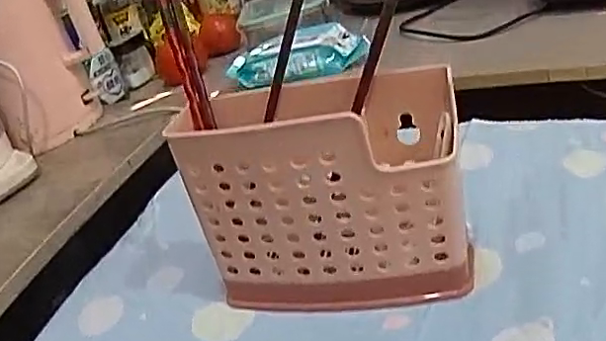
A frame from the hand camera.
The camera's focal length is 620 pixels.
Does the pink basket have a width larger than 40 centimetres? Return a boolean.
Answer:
False
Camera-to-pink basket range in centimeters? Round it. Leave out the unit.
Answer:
39
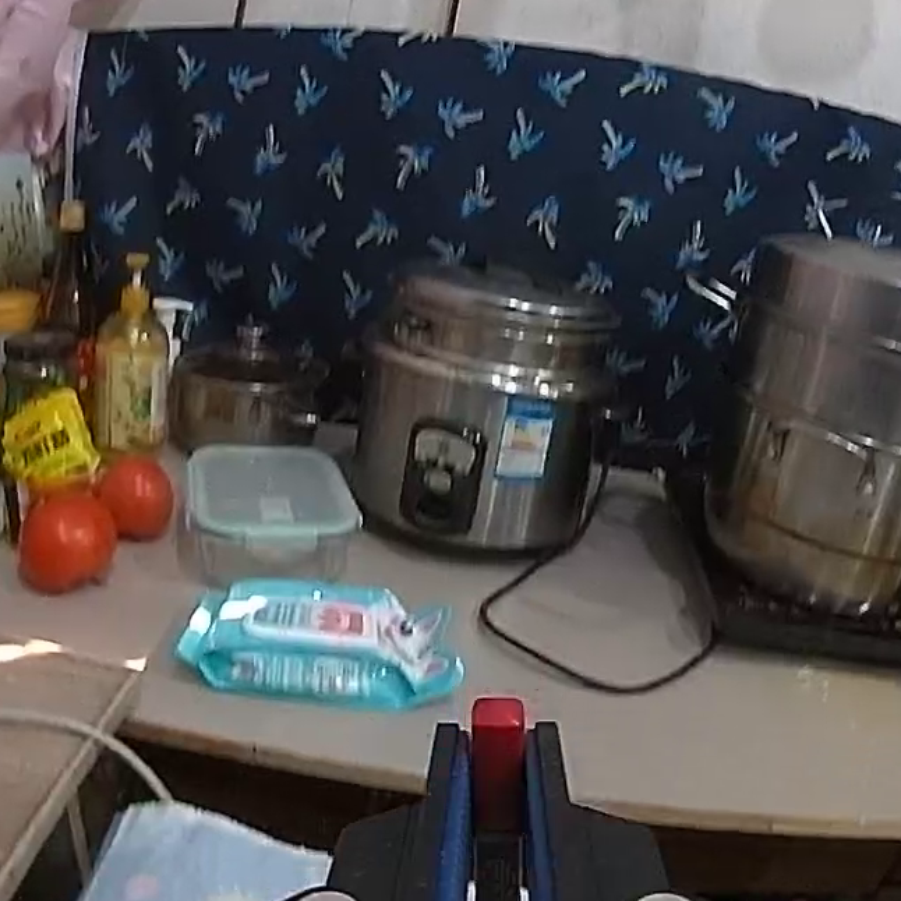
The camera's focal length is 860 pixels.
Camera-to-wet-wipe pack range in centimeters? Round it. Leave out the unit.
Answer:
59
